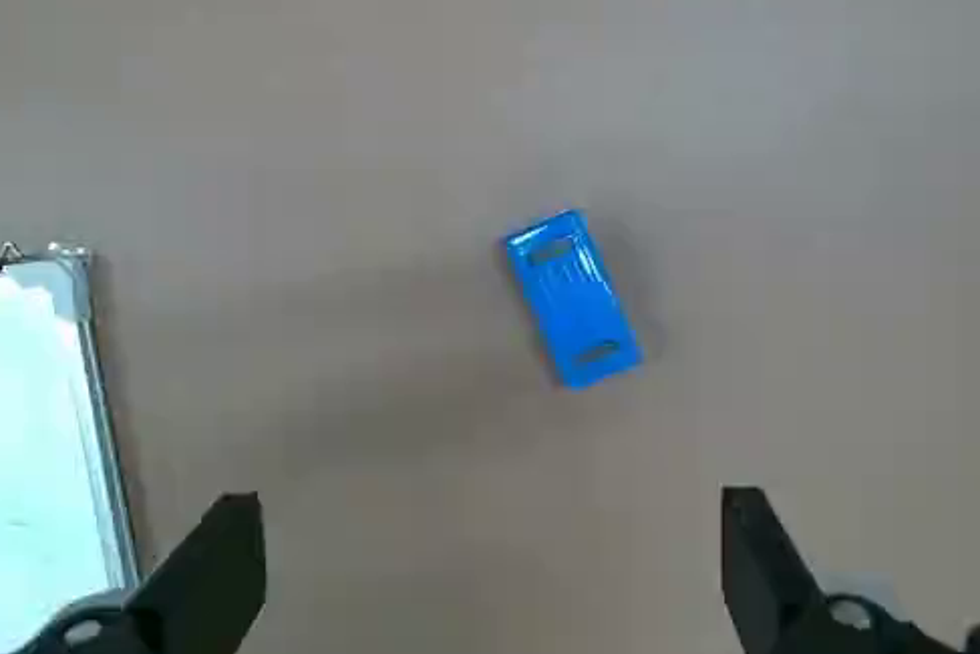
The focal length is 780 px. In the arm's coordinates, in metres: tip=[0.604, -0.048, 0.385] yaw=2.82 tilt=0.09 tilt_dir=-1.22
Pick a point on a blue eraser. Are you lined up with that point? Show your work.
Blue eraser: pixel (560, 268)
Where the gripper would land: (560, 282)
Gap right in the image ≈ 0.000 m
Gap up in the image ≈ 0.009 m
Image right, in the arm's axes = (cos(yaw), sin(yaw)) = (cos(2.82), sin(2.82)) = (-0.949, 0.316)
Image up, in the arm's axes = (-sin(yaw), cos(yaw)) = (-0.316, -0.949)
Move = gap right × image right + gap up × image up = 0.000 × (-0.949, 0.316) + 0.009 × (-0.316, -0.949) = (-0.003, -0.009) m
Target = tip + move = (0.604, -0.048) + (-0.003, -0.009) = (0.601, -0.057) m
Distance to move = √((-0.003)² + (-0.009)²) = 0.009 m
Lined up (within 0.02 m)? 0.009 < 0.02, so yes
